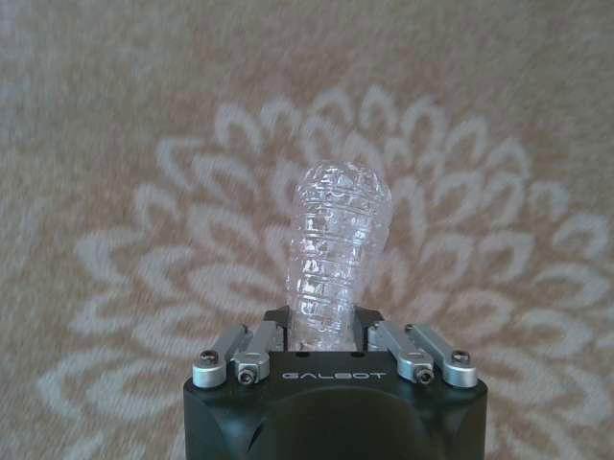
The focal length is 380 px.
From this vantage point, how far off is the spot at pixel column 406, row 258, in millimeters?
I'd say 293 millimeters.
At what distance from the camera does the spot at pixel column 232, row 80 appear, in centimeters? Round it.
Somewhere near 34 centimeters.
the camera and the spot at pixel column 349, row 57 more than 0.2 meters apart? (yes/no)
Yes
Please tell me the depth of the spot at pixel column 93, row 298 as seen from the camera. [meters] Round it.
Estimated at 0.27 meters.
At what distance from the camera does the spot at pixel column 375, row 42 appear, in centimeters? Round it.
The camera is 36 centimeters from the spot at pixel column 375, row 42.
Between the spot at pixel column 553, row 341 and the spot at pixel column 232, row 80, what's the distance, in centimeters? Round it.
I'd say 34 centimeters.
